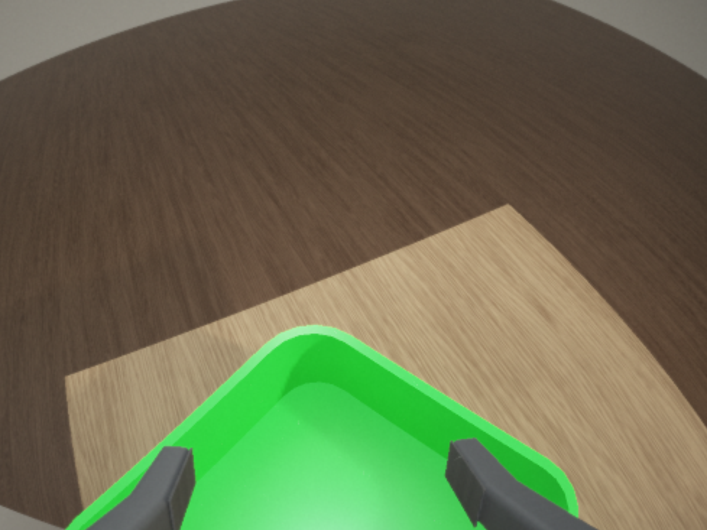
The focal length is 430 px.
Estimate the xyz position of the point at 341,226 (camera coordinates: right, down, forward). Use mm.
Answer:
(-38, -129, 1425)

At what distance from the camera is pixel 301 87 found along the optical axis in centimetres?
214.6

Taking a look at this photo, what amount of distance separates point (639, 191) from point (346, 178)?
1305 millimetres

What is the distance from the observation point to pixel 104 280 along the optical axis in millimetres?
1248

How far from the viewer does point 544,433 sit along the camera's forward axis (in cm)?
33.1

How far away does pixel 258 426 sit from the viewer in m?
0.33

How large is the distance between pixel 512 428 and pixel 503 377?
0.160 ft

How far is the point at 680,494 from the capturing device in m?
0.28

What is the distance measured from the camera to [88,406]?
331 mm

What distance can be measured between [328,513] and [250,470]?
0.07m

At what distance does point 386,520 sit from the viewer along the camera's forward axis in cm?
28.4

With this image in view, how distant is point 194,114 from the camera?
1.98 meters

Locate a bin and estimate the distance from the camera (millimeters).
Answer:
(331, 491), 298 millimeters

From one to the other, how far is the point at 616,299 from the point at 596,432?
3.622 ft

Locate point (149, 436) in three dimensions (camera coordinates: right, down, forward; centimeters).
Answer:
(-17.0, 15.0, 31.9)
